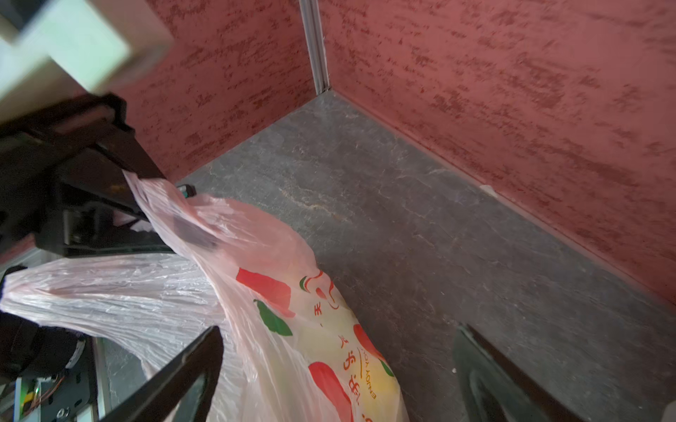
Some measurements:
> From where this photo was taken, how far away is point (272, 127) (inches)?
Depth: 26.5 in.
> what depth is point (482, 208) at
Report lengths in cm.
The camera is 45.4 cm from point (482, 208).
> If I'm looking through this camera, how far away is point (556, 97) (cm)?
The depth is 32.3 cm.
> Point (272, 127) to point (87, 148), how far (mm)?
About 577 mm.
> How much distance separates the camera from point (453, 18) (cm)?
Its depth is about 37.1 cm.
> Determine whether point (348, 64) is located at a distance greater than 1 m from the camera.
no
